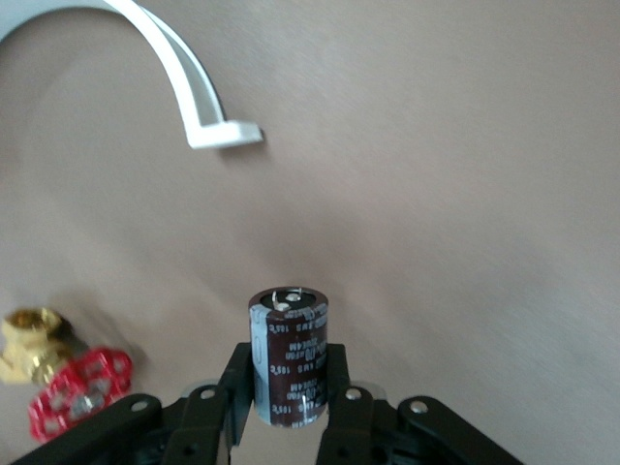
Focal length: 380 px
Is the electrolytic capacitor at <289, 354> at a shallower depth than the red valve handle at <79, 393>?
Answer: yes
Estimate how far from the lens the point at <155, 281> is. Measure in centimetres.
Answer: 21
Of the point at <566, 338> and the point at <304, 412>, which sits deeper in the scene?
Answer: point at <566, 338>
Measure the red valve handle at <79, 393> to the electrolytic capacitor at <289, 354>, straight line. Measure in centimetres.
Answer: 12
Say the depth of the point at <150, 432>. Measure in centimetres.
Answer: 11
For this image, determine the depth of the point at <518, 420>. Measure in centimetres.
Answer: 19
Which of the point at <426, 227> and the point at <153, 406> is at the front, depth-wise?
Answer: point at <153, 406>
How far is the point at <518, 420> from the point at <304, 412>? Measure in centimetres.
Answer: 12
